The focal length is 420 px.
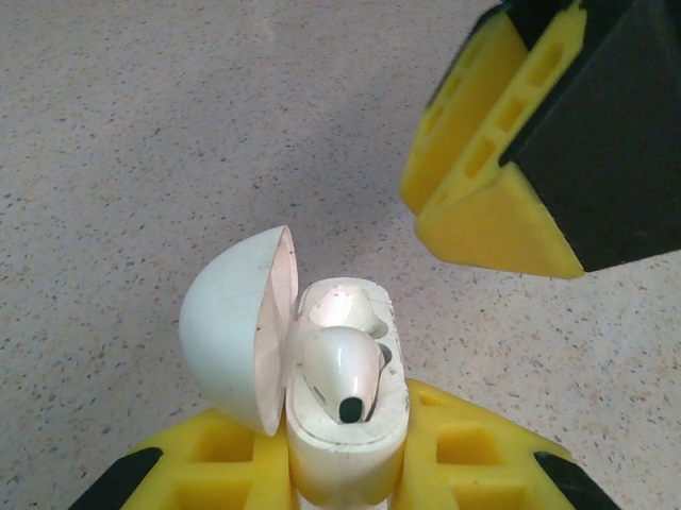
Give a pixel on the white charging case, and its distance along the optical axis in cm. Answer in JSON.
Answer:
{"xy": [229, 340], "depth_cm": 5.9}

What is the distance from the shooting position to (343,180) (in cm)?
30.9

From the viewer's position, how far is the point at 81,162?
0.298 m

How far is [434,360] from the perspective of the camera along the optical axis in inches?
9.41

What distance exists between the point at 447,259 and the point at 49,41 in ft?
1.417

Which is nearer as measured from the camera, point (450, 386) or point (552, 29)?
point (552, 29)

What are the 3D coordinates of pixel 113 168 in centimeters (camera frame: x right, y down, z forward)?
(-16.4, -6.2, 29.7)

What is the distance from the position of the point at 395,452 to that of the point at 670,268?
1.044 ft

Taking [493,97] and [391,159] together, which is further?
[391,159]

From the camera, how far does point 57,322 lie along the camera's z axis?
0.234m

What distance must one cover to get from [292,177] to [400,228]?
0.290 ft

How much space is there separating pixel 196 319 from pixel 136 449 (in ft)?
0.072

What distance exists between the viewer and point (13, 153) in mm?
298

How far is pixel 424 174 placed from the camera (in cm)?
13.7

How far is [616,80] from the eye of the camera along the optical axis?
0.075 metres

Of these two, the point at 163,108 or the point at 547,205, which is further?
the point at 163,108

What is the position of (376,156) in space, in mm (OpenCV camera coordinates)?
(28, -76, 324)

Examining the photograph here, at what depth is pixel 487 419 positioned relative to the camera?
69mm
